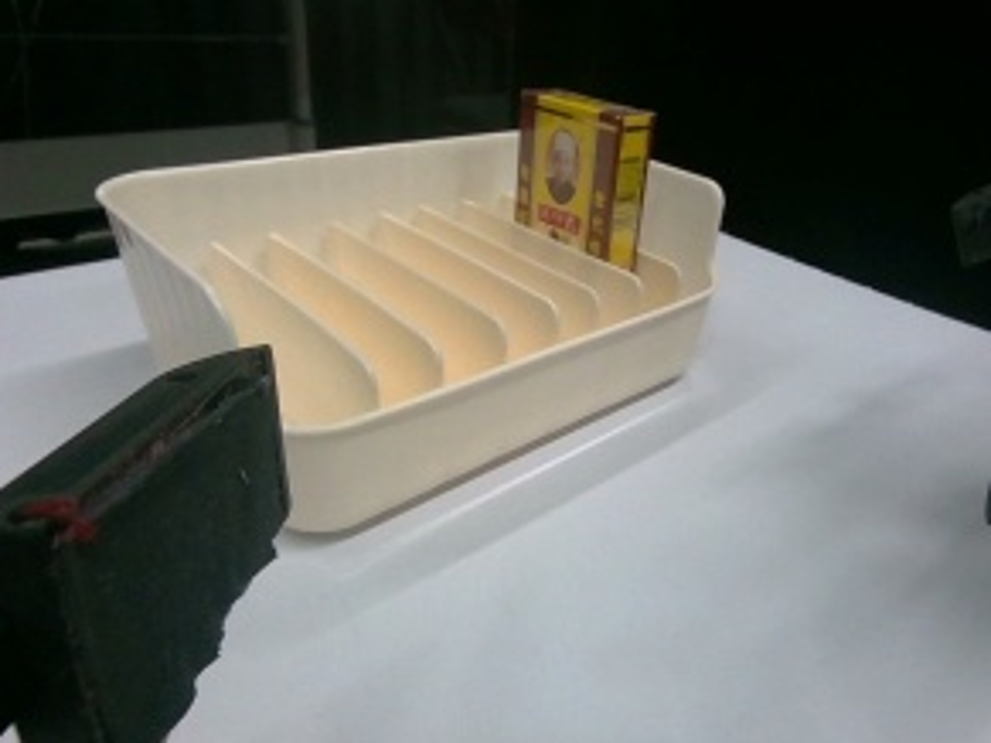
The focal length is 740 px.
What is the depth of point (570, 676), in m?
0.212
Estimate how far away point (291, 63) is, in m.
1.657
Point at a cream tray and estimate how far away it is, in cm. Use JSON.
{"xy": [461, 335], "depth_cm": 27.9}
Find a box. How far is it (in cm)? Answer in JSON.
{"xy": [587, 138], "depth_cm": 31.4}
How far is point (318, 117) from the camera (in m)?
2.288
